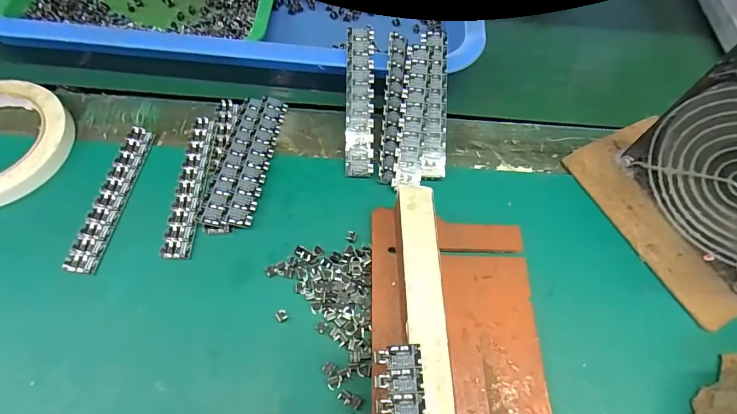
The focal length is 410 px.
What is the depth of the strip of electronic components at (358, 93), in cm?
29.6
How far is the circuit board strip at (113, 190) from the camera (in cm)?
27.6
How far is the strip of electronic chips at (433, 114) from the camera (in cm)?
29.7
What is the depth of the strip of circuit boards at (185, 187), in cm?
28.3
